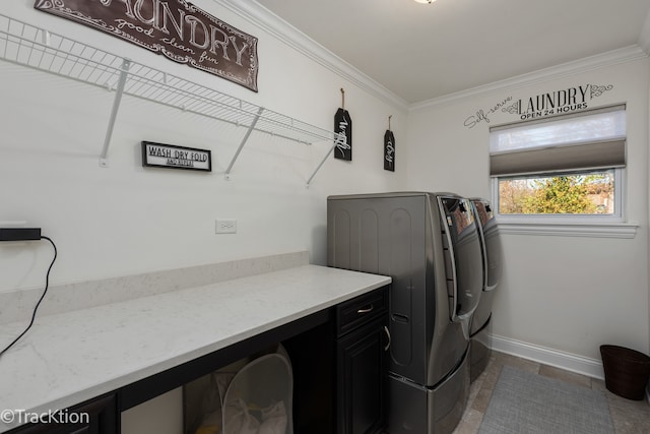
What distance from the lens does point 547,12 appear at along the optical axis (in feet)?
5.82

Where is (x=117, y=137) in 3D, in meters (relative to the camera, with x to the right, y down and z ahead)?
(-0.89, -0.34, 1.26)

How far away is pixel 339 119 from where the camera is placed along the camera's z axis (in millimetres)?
2365

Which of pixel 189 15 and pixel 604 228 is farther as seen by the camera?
pixel 604 228

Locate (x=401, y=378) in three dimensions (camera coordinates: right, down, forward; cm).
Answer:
(43, 90, 163)

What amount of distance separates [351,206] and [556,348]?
86.6 inches

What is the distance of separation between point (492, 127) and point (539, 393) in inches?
87.2

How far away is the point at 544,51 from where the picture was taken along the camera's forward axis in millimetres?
2203

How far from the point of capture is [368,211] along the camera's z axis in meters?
1.80

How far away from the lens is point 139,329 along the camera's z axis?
96cm

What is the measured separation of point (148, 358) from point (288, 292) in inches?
27.7

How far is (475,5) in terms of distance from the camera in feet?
5.62

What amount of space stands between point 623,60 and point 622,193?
995 millimetres

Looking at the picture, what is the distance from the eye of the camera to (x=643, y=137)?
213 cm

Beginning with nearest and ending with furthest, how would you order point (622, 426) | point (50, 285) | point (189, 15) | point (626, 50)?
1. point (50, 285)
2. point (189, 15)
3. point (622, 426)
4. point (626, 50)

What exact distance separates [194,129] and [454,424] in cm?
223

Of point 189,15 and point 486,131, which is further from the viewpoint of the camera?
point 486,131

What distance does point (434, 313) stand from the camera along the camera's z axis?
153 cm

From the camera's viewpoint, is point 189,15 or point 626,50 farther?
point 626,50

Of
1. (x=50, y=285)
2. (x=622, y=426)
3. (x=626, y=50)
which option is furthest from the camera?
(x=626, y=50)

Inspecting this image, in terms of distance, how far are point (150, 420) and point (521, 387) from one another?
2407mm

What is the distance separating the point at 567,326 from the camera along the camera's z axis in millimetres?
2428

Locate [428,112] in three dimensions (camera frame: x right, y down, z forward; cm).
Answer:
(112, -114, 320)
